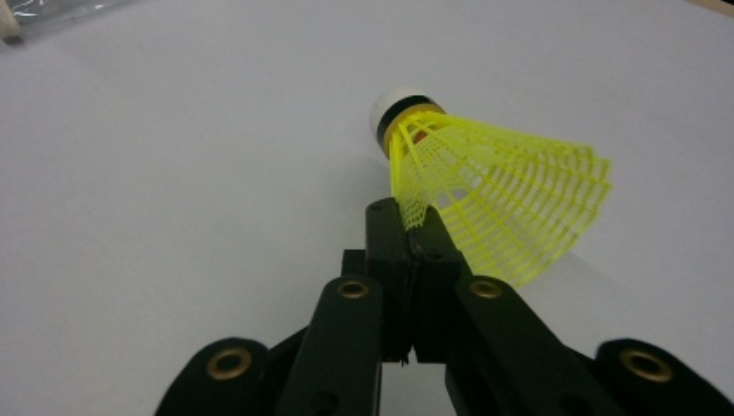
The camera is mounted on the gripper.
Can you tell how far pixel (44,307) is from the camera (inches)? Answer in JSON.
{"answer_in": 5.0}
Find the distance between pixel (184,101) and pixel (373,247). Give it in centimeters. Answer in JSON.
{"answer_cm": 15.0}
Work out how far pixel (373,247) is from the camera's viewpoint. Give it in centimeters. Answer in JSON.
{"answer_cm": 8.2}
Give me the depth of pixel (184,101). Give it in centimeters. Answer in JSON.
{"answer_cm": 18.5}
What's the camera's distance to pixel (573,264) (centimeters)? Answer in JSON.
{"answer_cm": 15.5}
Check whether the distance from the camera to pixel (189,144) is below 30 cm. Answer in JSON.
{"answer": true}
